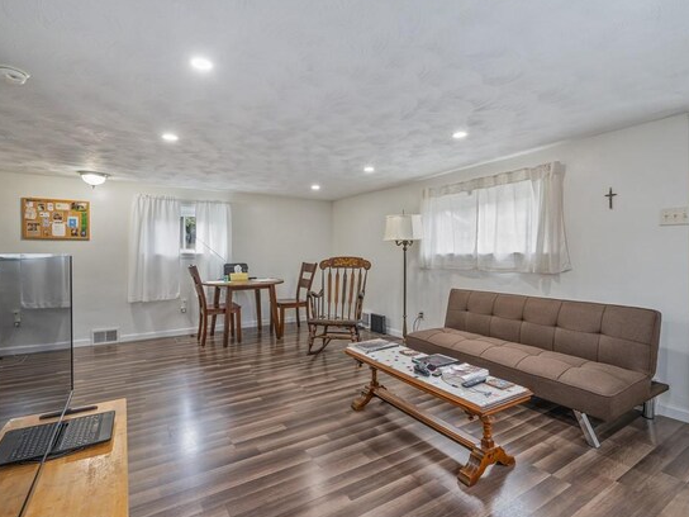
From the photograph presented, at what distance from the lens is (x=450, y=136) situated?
2.94m

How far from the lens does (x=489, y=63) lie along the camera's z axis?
5.96ft

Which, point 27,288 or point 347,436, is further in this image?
point 347,436

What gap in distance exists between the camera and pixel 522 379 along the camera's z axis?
2493mm

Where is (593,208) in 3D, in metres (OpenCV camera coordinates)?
(2.10, -0.42, 2.99)

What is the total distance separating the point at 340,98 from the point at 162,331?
429 cm

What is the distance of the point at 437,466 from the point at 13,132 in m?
3.90

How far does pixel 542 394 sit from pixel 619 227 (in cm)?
153

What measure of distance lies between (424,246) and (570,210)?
5.50ft

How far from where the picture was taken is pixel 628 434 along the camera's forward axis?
7.73ft

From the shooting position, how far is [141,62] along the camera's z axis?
5.76ft

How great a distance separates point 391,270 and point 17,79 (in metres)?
4.24

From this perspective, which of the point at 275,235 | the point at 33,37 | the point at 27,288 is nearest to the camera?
the point at 27,288

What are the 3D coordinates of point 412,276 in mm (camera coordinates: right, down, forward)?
(923, 253, 4807)

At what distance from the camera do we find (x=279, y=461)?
199cm

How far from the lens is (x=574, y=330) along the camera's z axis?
2854 millimetres

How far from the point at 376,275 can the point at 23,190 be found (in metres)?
4.64

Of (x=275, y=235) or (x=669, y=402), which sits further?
(x=275, y=235)

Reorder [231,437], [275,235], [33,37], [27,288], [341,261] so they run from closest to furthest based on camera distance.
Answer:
[27,288], [33,37], [231,437], [341,261], [275,235]

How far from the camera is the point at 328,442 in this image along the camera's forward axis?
2.20m

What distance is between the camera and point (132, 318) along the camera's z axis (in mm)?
4757

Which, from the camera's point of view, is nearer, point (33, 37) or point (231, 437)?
point (33, 37)

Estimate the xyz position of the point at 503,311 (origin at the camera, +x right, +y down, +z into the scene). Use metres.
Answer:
(1.51, 0.50, 3.37)
